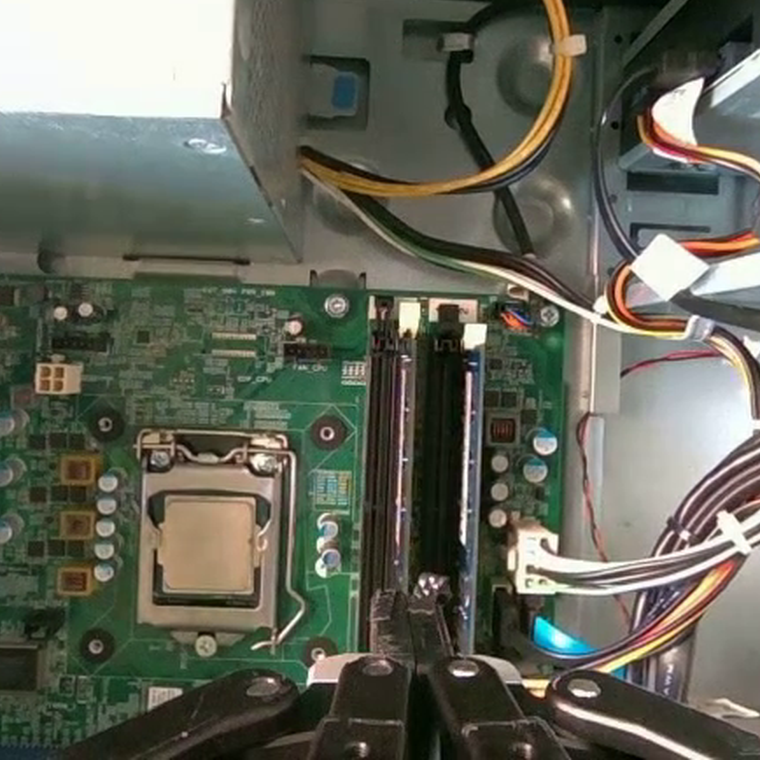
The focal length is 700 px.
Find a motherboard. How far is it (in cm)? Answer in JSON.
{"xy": [130, 487], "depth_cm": 23.4}
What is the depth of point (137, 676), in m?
0.235
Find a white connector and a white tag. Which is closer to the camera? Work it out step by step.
White connector: at (56, 379), depth ≈ 22.6 cm
White tag: at (668, 268), depth ≈ 17.1 cm
Comparison: 17.1 < 22.6
Closer: white tag
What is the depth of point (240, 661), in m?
0.236
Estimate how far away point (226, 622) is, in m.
0.232
